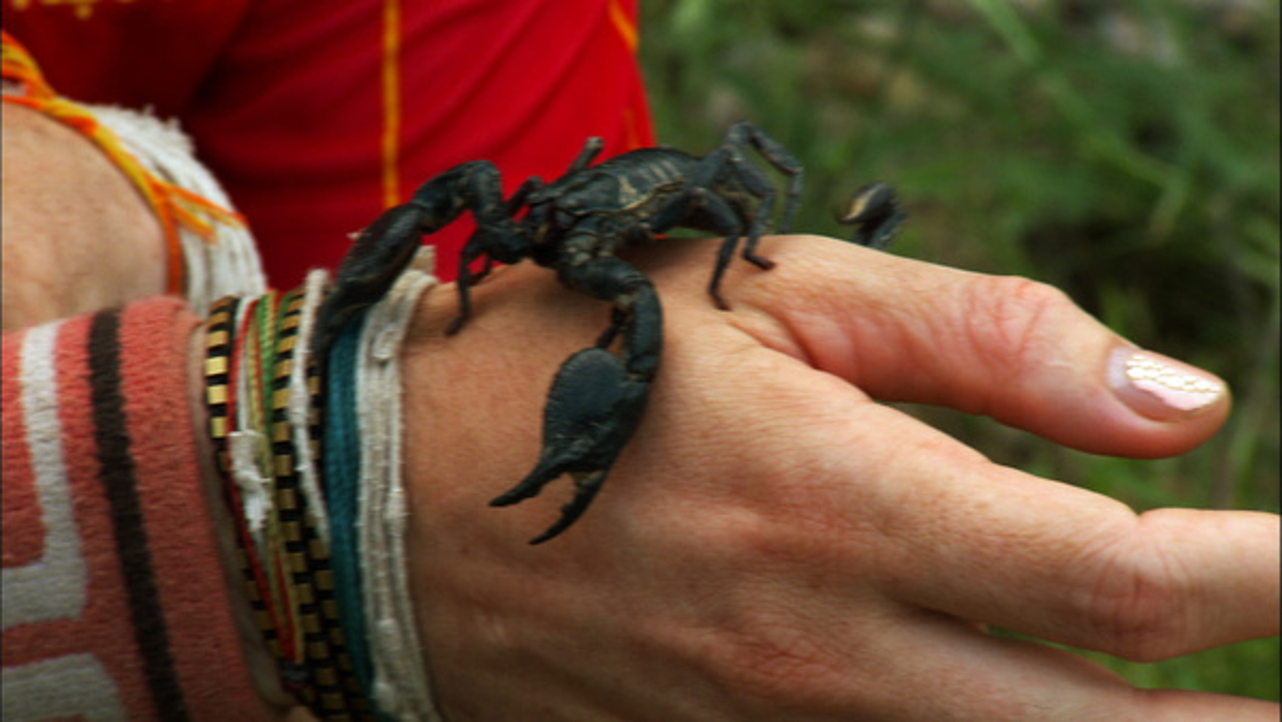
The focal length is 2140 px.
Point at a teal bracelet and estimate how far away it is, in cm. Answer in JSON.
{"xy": [347, 494], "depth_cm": 30.7}
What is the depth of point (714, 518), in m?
0.290
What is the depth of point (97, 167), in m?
0.370
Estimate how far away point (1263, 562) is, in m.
0.262
